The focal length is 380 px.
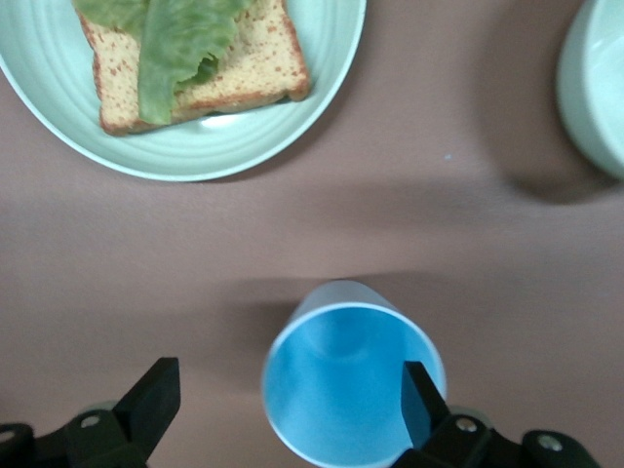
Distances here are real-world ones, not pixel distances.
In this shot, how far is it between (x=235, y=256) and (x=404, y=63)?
154mm

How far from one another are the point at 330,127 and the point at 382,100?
3.5 centimetres

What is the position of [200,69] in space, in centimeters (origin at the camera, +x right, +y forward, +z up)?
(-5.9, 19.4, 8.7)

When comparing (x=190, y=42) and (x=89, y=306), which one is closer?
(x=190, y=42)

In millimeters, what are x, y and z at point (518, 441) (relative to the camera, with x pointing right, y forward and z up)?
(138, 254, -138)

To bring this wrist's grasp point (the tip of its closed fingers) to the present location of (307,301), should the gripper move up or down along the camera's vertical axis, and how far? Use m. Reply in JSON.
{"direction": "up", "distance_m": 0.026}

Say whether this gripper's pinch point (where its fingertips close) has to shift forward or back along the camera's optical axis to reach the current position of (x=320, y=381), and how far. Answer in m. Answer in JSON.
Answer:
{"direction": "forward", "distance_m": 0.057}

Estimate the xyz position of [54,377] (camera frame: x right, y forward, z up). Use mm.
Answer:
(-171, 246, -92)

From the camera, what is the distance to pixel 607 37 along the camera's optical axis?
0.209 m

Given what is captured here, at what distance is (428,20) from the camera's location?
218mm

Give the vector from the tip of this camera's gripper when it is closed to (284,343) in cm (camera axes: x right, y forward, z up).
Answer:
(-0.7, 4.3, 0.4)

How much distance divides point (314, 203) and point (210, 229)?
6.7 centimetres

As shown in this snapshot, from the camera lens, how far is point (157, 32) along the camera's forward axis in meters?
0.179

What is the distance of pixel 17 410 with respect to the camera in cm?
24.8

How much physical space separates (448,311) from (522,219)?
7.3cm

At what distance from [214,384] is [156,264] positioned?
3.42 inches

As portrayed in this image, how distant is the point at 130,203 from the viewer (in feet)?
0.759

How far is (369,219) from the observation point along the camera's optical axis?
9.20 inches

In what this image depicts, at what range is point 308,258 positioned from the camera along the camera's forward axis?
0.776 ft

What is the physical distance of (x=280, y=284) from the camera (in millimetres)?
239

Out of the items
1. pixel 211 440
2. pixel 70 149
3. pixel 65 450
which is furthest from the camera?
pixel 211 440

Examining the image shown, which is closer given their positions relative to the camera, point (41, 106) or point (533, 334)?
point (41, 106)

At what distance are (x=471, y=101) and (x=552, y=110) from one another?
1.95 inches

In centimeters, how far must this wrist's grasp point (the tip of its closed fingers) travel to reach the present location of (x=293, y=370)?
4.9

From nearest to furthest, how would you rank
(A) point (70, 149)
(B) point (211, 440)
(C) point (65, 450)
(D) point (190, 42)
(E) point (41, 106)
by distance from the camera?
(C) point (65, 450), (D) point (190, 42), (E) point (41, 106), (A) point (70, 149), (B) point (211, 440)

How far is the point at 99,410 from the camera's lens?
0.361ft

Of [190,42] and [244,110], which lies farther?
[244,110]
